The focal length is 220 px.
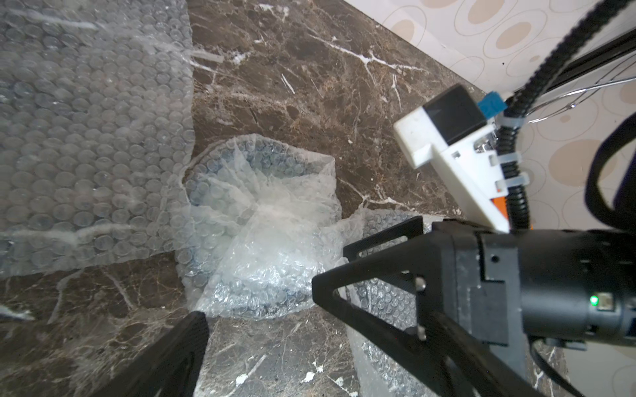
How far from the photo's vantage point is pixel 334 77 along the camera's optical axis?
31.4cm

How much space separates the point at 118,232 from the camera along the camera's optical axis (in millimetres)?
164

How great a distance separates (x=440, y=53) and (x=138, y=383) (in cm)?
66.9

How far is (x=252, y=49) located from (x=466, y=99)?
0.231m

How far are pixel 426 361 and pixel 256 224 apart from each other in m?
0.130

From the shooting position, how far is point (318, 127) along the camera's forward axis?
0.280 m

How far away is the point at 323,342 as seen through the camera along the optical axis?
0.222 meters

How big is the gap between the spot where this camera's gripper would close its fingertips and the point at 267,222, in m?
0.097

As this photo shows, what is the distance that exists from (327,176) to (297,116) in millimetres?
89

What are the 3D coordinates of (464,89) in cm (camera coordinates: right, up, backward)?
(9.1, 6.2, -13.5)

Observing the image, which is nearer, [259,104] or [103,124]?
[103,124]

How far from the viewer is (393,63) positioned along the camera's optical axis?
39.6cm

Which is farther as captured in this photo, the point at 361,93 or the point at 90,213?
the point at 361,93

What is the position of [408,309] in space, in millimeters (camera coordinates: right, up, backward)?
(118, -132, -282)

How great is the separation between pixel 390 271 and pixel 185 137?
197 mm

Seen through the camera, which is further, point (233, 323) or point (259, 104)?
point (259, 104)

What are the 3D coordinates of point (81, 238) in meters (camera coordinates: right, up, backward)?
(-0.162, -0.026, -0.154)

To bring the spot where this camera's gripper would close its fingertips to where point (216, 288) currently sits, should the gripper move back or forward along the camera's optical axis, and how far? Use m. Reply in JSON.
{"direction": "forward", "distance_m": 0.062}

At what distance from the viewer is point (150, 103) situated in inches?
7.62

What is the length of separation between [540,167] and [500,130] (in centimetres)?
66.5

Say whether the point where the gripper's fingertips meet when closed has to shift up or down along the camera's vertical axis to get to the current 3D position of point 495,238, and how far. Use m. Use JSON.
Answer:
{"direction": "up", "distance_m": 0.033}

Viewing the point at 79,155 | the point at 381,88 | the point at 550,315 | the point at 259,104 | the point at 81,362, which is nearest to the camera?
the point at 550,315

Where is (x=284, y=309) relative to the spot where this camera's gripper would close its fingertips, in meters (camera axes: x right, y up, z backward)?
(-0.027, -0.038, -0.094)

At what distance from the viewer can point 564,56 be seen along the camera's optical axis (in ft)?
0.365

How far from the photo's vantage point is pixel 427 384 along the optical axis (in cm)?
10.0

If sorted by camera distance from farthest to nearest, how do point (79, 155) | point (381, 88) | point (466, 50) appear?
point (466, 50)
point (381, 88)
point (79, 155)

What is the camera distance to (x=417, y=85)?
0.421 m
